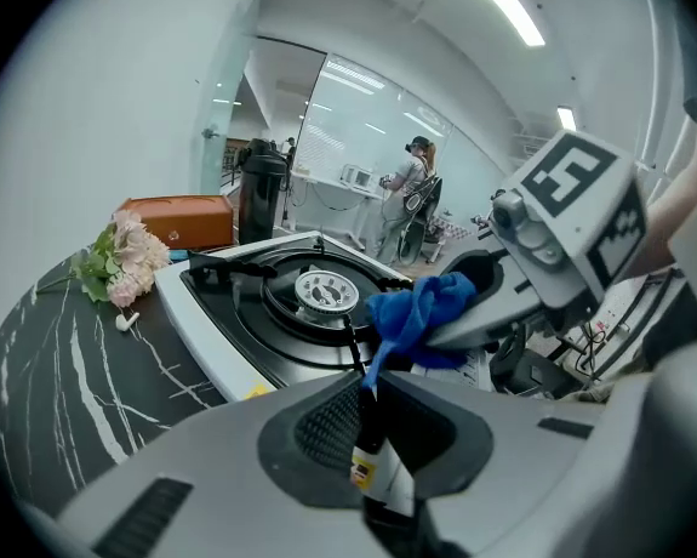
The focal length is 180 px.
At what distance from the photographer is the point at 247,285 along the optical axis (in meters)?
0.166

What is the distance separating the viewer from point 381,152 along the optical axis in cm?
231.4

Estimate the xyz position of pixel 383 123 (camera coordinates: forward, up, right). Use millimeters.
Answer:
(2086, 2193, 449)

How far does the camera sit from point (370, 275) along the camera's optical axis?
0.243m

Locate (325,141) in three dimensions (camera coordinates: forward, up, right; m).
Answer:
(2.136, 1.848, -0.340)

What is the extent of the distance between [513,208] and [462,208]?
11.908ft

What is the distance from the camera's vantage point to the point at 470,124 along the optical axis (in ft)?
6.689

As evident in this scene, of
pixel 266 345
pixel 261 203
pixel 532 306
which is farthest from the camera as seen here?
pixel 261 203

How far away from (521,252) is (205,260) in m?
0.263

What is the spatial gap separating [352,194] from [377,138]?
96.0cm

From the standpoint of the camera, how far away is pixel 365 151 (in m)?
2.281

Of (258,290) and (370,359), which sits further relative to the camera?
(258,290)

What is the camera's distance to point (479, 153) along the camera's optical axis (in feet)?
7.678

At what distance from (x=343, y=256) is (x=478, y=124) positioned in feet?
12.092

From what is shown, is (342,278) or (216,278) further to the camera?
(342,278)

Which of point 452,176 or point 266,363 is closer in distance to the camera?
point 266,363

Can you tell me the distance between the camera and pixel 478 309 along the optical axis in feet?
0.370

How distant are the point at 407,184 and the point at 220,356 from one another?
175.5 centimetres

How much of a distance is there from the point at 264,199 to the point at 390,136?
277.3cm

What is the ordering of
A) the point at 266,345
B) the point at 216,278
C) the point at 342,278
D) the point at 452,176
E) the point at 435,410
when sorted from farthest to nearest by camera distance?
the point at 452,176, the point at 342,278, the point at 216,278, the point at 266,345, the point at 435,410

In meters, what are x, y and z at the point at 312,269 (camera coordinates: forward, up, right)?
(0.221, 0.011, -0.044)

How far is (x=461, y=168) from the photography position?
8.204 ft

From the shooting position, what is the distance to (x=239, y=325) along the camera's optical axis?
0.128 metres
